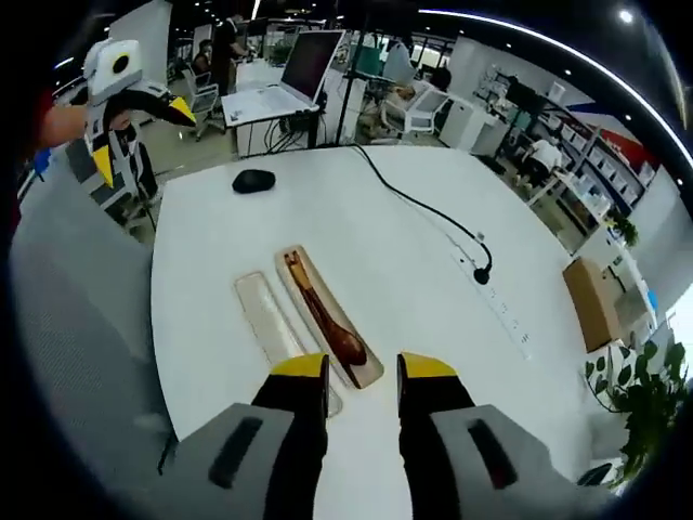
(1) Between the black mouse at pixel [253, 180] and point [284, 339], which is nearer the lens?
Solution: Point [284, 339]
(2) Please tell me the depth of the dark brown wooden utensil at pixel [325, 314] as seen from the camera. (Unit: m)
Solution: 0.308 m
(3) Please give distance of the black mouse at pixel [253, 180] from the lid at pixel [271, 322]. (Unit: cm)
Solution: 31.7 cm
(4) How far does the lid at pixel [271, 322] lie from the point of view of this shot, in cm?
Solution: 29.7 cm
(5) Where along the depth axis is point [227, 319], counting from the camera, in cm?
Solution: 28.2 cm
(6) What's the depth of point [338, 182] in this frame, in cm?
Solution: 53.6 cm
